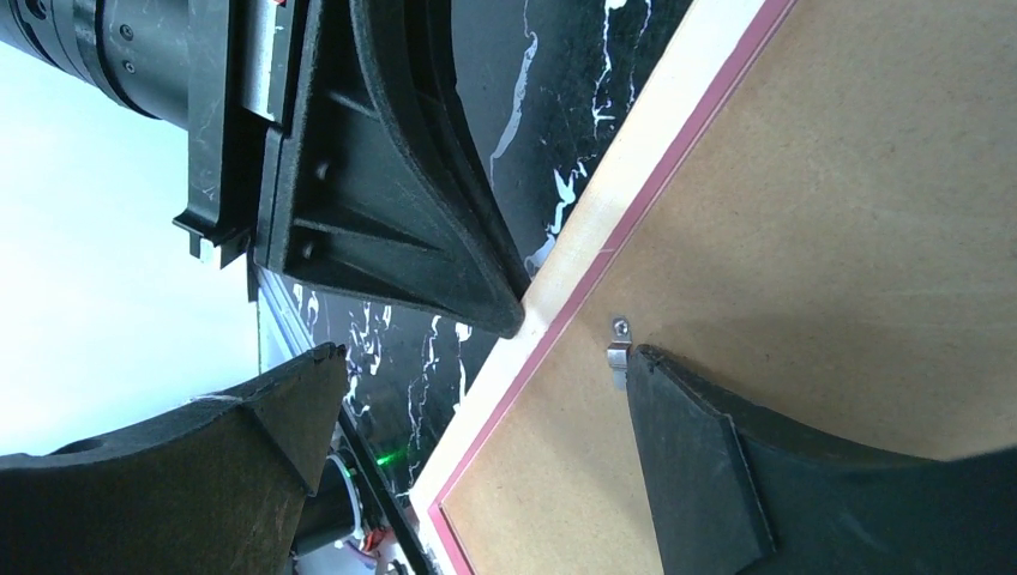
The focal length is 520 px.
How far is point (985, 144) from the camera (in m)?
0.084
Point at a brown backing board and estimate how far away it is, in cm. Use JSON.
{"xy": [813, 270], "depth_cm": 10.9}
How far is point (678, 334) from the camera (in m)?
0.140
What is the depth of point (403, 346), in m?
0.308
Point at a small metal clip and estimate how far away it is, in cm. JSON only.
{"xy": [619, 346], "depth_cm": 15.5}
